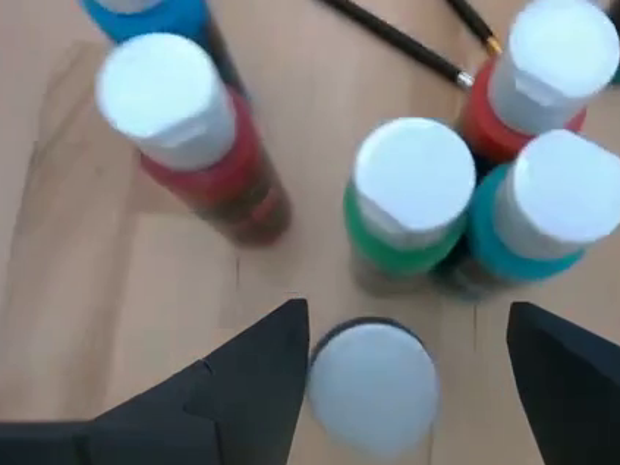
**Sliding the camera sideways to get the blue bottle at <126, 22> out of the shot quickest, which way should it move, right or left?
(A) right (B) left**
A

**Suppose a robot must pull the red bottle at <167, 103>, not push it, so it lines up with the image centre. Which side of the red bottle at <167, 103> should the gripper hold, left or right?
(A) right (B) left**
A

